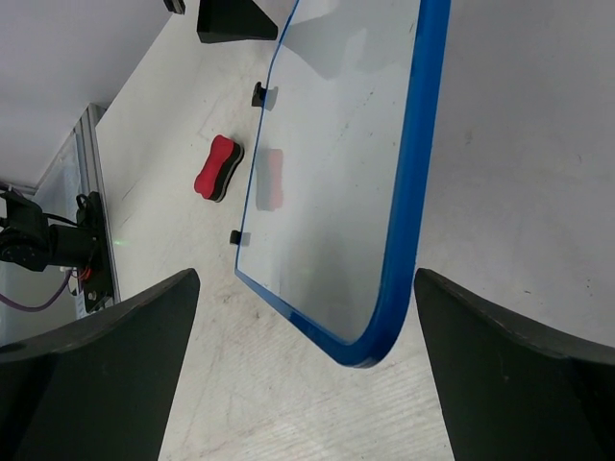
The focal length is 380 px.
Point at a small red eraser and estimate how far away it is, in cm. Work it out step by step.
Position in the image: (212, 181)
Edges: (204, 198), (231, 140)
Span in pixels = √((231 - 204)² + (198 - 140)²) = 64 px
True span ≈ 7.1 cm
Distance = focal length × true span / span in pixels = 380 × 7.1 / 64 = 42.2 cm
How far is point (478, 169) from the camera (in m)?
0.267
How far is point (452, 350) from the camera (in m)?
0.113
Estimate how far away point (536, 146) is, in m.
0.247
